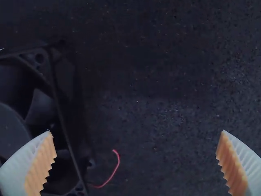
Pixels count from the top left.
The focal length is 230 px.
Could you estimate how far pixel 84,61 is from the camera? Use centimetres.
~12.2 centimetres

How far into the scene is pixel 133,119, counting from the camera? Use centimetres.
~13.6 centimetres

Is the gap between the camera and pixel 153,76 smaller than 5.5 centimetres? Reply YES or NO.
NO

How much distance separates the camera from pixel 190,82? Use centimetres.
~12.4 centimetres

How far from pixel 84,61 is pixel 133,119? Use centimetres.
~4.5 centimetres

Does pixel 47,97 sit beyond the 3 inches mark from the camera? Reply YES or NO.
YES

